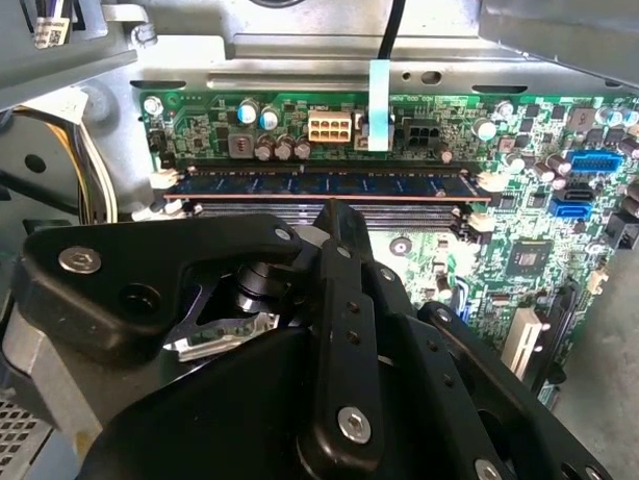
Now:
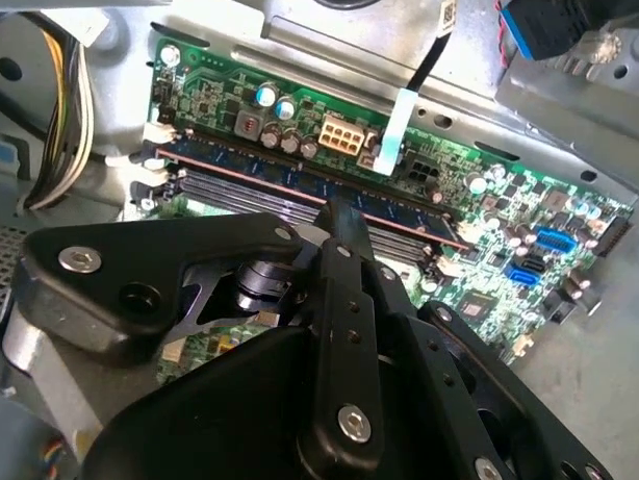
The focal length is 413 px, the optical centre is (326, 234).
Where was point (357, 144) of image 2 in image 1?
[347, 129]
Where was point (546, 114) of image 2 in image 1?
[525, 34]
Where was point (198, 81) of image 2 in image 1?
[185, 120]
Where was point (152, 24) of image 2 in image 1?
[131, 83]
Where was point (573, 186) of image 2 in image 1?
[599, 98]
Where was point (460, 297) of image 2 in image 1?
[509, 249]
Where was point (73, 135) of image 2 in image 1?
[99, 203]
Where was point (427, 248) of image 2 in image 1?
[455, 210]
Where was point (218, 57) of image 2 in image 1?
[194, 92]
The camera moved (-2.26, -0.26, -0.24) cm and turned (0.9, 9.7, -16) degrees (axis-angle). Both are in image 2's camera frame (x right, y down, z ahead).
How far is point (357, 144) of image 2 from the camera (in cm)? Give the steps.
In image 1: (347, 129)
Lens distortion: small
Without the rotation = (347, 129) rotated by (-0.9, -9.7, 16) degrees = (305, 136)
Shift in x = 305 − 357 = -52 px
Pixels from centre = 305 − 326 = -21 px
Depth = (focal length × move right − pixels from centre × move ahead) ÷ shift = (413 × (-2.26) − (-21) × (-0.24)) ÷ (-52) = (-933.38 − 5.04) ÷ (-52) = -938.42 ÷ (-52) = 18.0 cm
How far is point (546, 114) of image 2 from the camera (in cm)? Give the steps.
In image 1: (525, 34)
Lens distortion: small
Without the rotation = (525, 34) rotated by (-0.9, -9.7, 16) degrees = (486, 104)
Shift in x = 486 − 546 = -60 px
Pixels from centre = 486 − 326 = 160 px
Depth = (focal length × move right − pixels from centre × move ahead) ÷ shift = (413 × (-2.26) − 160 × (-0.24)) ÷ (-60) = (-933.38 − (-38.4)) ÷ (-60) = -894.98 ÷ (-60) = 14.9 cm
